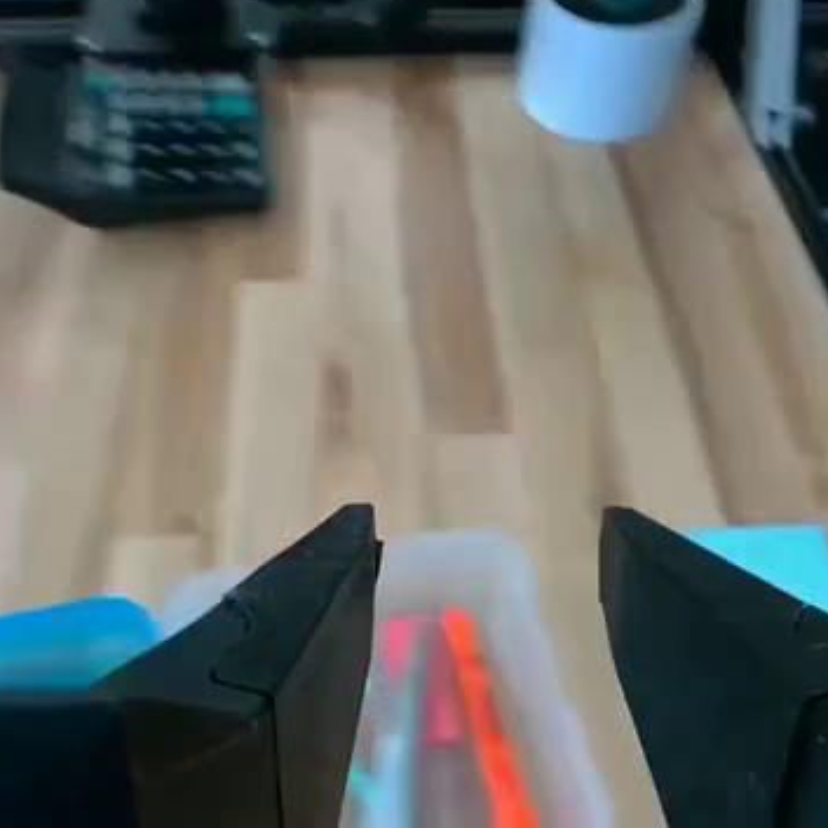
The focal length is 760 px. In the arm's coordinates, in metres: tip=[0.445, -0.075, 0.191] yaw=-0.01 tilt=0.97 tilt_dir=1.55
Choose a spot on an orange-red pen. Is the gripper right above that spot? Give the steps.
Orange-red pen: pixel (474, 697)
Going straight down, the gripper lands at: (455, 791)
Error right in the picture ~ 0.008 m
Error up in the picture ~ 0.030 m
Picture right, in the arm's axes = (cos(yaw), sin(yaw)) = (cos(-0.01), sin(-0.01)) = (1.000, -0.010)
Picture up, in the arm's axes = (-sin(yaw), cos(yaw)) = (0.010, 1.000)
Move = error right * picture right + error up * picture up = 0.008 * (1.000, -0.010) + 0.030 * (0.010, 1.000) = (0.008, 0.030) m
New position = tip + move = (0.445, -0.075) + (0.008, 0.030) = (0.453, -0.045) m
Length of the move = sqrt(0.008**2 + 0.030**2) = 0.031 m
Lined up (within 0.02 m)? 0.031 >= 0.02, so no
